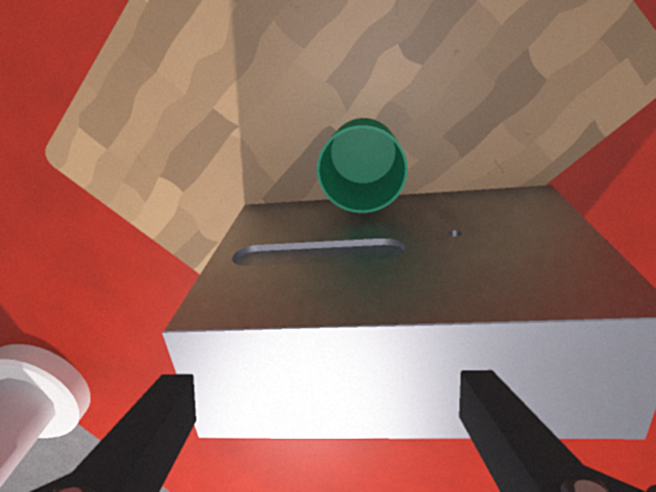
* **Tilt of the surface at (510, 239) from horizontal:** 90°
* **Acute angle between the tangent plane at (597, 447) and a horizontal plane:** 0°
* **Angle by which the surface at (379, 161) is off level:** 0°
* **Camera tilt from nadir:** 29°
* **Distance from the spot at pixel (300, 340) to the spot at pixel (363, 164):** 5 inches
